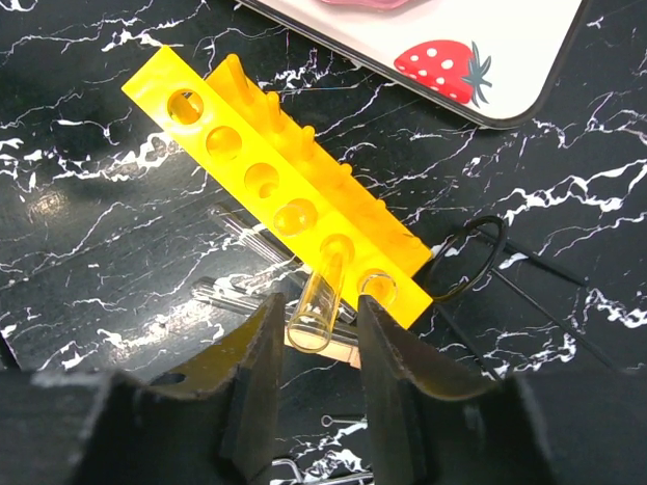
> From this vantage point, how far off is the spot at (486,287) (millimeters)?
354 mm
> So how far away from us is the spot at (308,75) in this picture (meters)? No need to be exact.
0.34 m
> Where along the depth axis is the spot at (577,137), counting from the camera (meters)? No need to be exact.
0.36 m
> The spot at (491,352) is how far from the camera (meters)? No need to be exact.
0.35 m
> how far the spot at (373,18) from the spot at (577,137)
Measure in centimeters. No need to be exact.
21 cm
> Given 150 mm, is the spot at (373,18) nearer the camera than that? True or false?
false
